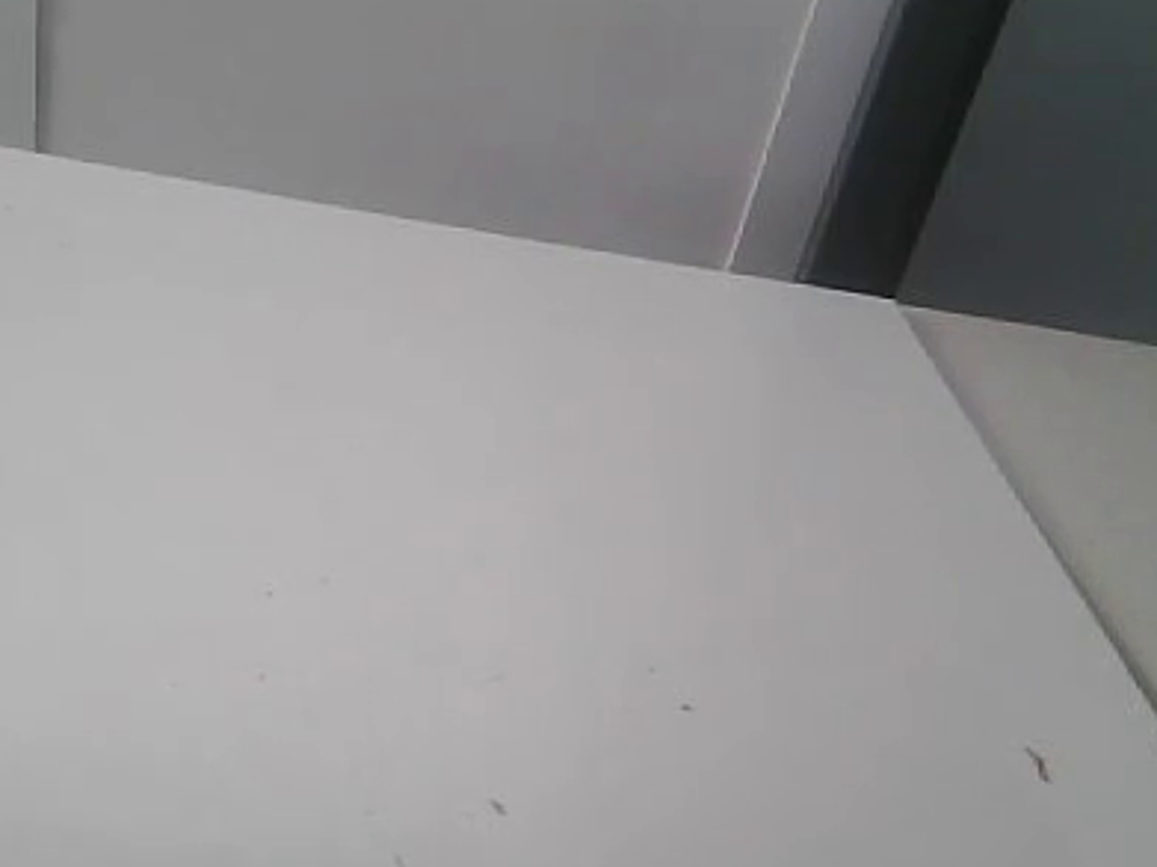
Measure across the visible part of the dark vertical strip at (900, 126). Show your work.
True size ≈ 6.9 cm
Edge pixels: (859, 111), (953, 147)
Apparent size = √((953 - 859)² + (147 - 111)²) = 101 px
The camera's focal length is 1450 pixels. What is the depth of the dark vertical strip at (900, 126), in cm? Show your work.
Depth = focal length × true size / apparent size = 1450 × 6.9 / 101 = 99.1 cm
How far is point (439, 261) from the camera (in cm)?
65.5
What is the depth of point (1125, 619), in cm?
50.9
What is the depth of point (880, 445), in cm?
57.8
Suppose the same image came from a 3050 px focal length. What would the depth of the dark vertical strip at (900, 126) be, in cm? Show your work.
Depth = focal length × true size / apparent size = 3050 × 6.9 / 101 = 208.4 cm
